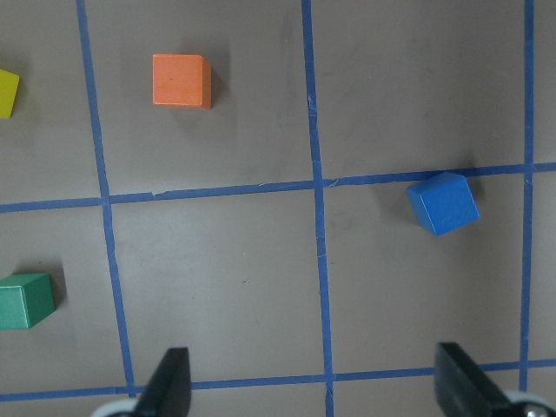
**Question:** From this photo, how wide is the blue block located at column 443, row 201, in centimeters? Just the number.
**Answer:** 5.9

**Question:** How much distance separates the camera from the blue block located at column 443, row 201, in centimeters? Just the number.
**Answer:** 40.9

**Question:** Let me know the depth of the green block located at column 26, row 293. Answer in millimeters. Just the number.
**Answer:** 436

